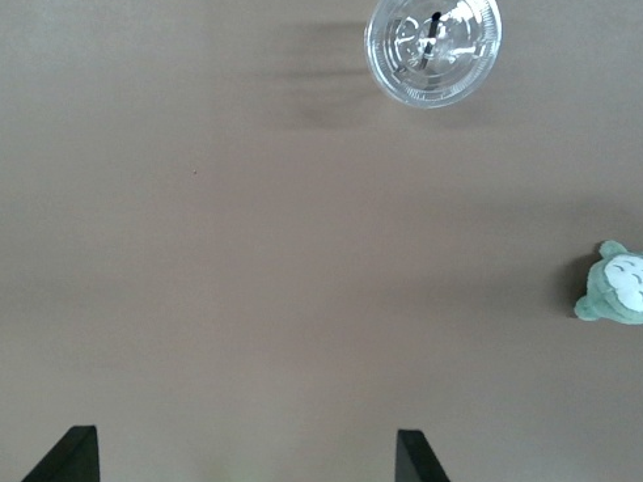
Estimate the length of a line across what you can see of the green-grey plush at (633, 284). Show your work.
Actual size: about 7.6 cm
Opposite edges: (629, 324), (637, 252)
Size in pixels = sqrt((637 - 629)^2 + (324 - 252)^2) = 72 px
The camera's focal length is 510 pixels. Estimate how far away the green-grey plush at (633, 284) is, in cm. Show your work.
Distance from the camera = focal length * actual size / size in pixels = 510 * 7.6 / 72 = 53.8 cm
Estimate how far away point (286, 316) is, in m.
0.607
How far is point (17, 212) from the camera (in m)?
0.576
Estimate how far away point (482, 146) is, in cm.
53.4
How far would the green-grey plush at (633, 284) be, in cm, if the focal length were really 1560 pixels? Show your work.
Distance from the camera = focal length * actual size / size in pixels = 1560 * 7.6 / 72 = 164.7 cm
